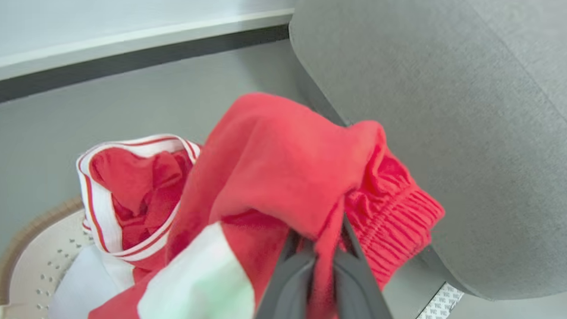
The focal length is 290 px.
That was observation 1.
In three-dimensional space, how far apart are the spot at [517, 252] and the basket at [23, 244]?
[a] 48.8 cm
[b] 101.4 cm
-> a
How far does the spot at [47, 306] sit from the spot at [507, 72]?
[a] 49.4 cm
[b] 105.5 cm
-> a
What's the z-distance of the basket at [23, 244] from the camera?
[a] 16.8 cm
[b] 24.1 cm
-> b
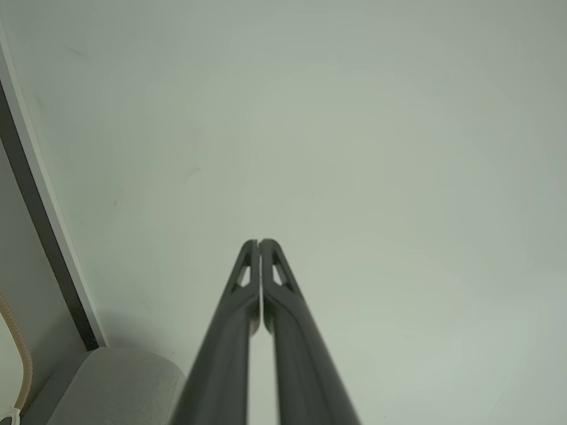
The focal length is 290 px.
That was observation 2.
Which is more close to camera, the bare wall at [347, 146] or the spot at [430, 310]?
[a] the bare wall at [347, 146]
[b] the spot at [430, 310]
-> a
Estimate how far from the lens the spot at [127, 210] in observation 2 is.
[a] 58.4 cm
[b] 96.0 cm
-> a
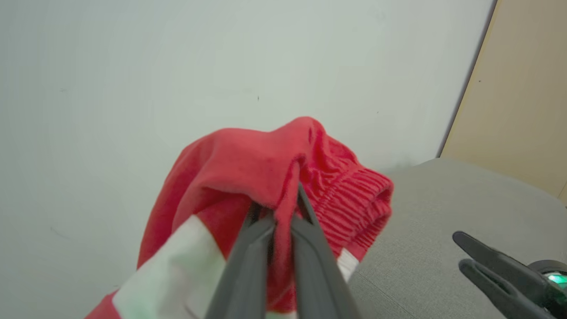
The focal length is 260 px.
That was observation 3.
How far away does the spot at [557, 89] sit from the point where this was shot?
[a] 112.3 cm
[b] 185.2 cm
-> a
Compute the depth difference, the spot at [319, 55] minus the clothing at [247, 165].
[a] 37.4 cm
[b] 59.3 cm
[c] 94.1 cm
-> b
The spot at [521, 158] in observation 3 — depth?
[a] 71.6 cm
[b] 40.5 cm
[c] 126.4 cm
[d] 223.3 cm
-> c
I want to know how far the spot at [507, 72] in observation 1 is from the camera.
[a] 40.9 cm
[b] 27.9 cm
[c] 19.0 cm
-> b
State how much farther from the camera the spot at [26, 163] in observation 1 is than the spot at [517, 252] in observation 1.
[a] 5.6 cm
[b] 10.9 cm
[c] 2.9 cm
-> b
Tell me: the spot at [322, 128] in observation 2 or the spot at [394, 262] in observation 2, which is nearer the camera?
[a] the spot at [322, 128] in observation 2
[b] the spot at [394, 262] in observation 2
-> a
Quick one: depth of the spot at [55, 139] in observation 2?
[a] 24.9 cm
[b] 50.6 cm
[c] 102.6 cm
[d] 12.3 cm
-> b
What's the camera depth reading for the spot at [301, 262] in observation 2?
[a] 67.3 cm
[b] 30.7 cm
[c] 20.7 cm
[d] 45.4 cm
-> a
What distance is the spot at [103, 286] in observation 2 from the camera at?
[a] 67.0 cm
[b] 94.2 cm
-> a
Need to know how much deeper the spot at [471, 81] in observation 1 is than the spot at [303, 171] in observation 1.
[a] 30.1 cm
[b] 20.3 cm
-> b
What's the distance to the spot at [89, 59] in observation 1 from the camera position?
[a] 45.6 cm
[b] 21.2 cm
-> a
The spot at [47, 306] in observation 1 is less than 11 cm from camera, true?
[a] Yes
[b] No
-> b
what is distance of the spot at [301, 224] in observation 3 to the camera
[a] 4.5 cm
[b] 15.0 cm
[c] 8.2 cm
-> c
